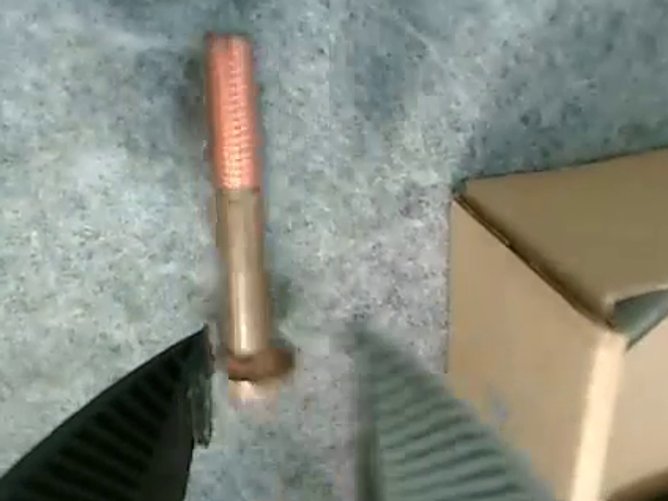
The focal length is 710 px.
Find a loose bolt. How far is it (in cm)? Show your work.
Location: (241, 232)
Opposite edges: (218, 36), (262, 380)
Apparent span = sqrt((262 - 218)^2 + (380 - 36)^2) = 347 px
True span: about 7.4 cm
Distance = focal length * true span / apparent span = 710 * 7.4 / 347 = 15.1 cm
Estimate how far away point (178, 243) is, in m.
0.150
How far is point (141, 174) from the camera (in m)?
0.142
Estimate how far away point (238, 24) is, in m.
0.134
